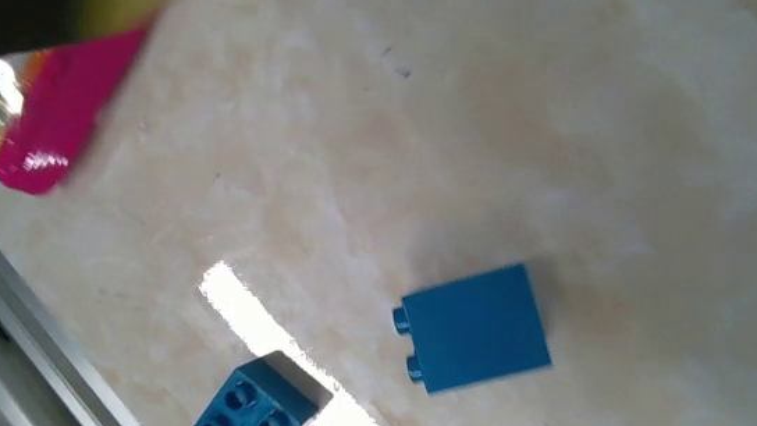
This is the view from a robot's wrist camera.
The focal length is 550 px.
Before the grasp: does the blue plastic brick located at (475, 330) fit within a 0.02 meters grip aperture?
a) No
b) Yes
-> a
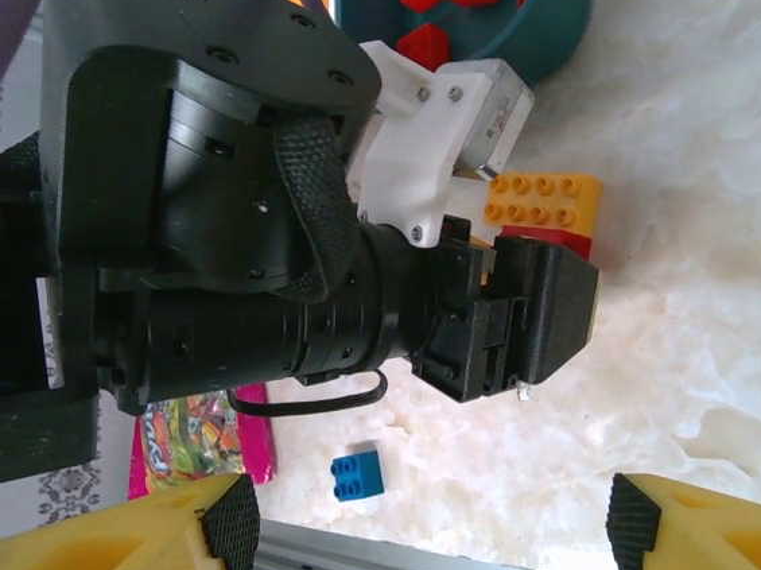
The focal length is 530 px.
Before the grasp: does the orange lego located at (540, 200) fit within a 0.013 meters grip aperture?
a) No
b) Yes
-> a
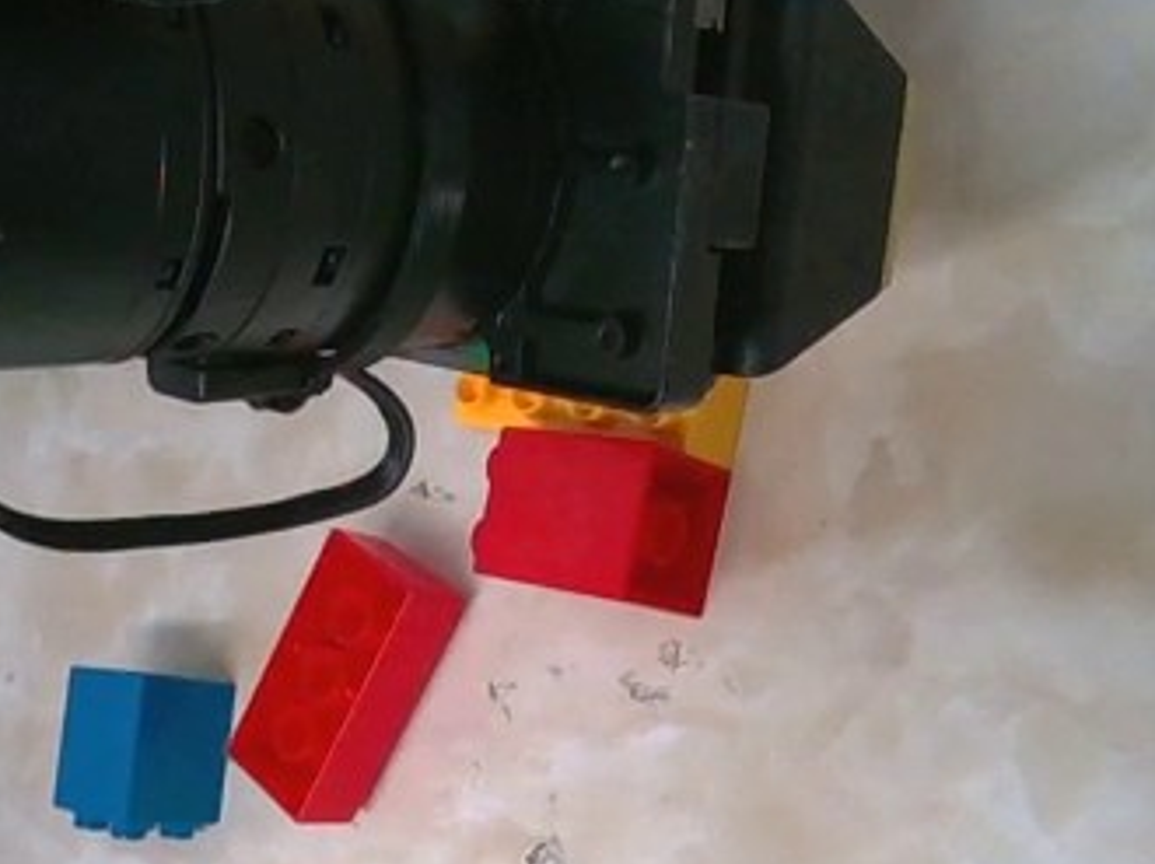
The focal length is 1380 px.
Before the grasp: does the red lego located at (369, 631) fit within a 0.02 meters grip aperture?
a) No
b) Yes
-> a
